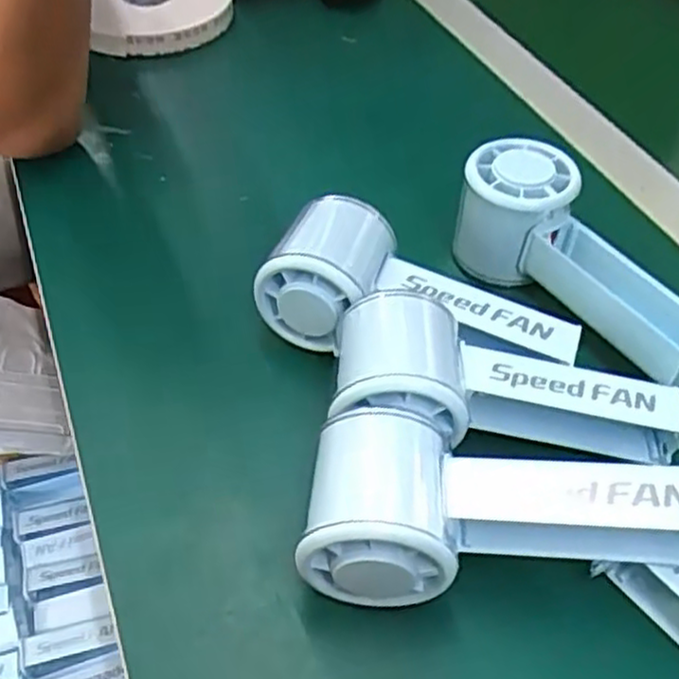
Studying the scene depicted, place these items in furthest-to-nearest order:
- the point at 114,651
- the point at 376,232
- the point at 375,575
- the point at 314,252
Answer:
the point at 114,651
the point at 376,232
the point at 314,252
the point at 375,575

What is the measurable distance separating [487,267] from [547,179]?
2.15 inches

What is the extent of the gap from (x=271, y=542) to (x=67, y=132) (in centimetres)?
30.2

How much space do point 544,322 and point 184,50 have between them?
381 mm

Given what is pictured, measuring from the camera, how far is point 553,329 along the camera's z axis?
35.3cm

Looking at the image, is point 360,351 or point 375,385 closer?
point 375,385

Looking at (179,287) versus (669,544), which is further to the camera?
(179,287)

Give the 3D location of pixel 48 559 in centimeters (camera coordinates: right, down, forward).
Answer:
(-28.1, 21.3, 69.6)

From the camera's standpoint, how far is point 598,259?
15.15 inches

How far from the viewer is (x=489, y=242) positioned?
400mm

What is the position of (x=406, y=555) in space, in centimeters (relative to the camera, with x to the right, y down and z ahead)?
(2.3, 7.5, 25.4)

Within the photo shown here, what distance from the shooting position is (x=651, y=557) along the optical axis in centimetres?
27.0

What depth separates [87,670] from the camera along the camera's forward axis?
2.061ft

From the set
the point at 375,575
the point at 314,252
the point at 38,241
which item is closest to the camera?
the point at 375,575

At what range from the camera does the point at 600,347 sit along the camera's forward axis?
35.6cm

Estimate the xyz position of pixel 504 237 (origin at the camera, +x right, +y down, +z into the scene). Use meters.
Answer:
(0.085, -0.053, 0.390)

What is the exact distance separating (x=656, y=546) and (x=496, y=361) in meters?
0.10

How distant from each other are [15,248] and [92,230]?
13.78 inches

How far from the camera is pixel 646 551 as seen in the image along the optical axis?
268mm

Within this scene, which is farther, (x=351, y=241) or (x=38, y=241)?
(x=38, y=241)

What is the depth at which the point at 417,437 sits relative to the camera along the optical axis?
0.917ft

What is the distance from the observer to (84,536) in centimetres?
71.2

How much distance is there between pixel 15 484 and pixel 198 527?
525mm
